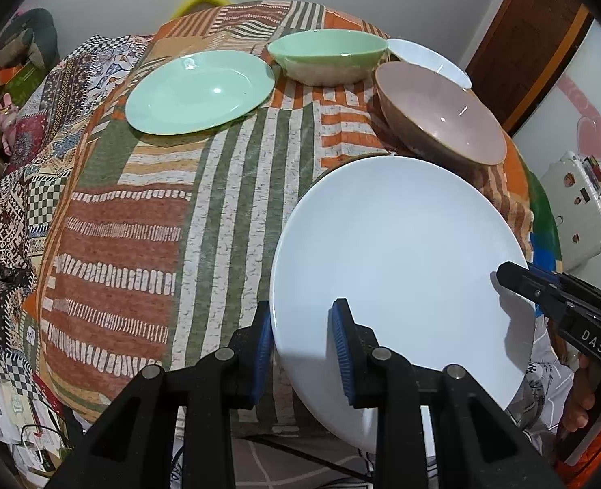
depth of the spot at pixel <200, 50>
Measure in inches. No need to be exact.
The depth is 12 in.
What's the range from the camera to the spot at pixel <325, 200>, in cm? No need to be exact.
The camera is 14 cm from the spot at pixel <325, 200>.
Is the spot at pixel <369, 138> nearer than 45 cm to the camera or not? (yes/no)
yes
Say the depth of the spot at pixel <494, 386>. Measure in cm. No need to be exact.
Close to 11 cm.
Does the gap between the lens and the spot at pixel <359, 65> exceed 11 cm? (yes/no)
yes
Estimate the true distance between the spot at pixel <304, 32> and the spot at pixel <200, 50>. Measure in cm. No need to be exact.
Straight line: 19 cm.
